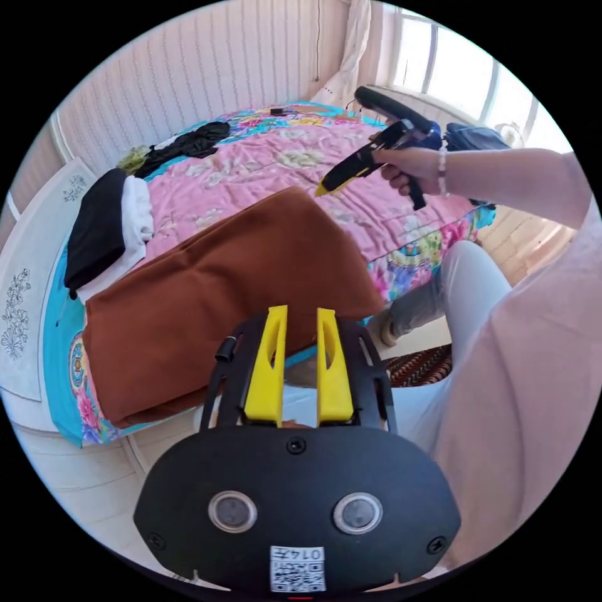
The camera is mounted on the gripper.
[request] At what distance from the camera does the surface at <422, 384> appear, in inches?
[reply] 12.6 inches
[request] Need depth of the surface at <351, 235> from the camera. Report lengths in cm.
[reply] 35.6 centimeters
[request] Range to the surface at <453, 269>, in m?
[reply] 0.392 meters
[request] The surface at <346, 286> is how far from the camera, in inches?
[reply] 10.9 inches
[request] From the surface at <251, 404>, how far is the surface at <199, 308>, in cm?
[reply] 23.8 centimeters
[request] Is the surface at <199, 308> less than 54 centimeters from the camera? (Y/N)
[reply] Y
